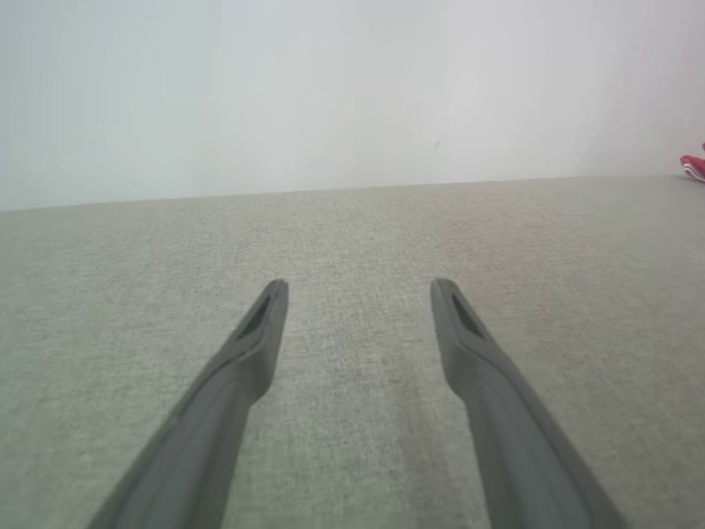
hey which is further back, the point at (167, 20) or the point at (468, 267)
point at (167, 20)

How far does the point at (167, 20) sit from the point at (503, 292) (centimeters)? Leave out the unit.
41.1

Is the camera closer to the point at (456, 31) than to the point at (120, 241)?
No

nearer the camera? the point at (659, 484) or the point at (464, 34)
point at (659, 484)

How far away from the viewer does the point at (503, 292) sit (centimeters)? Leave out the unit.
17.4

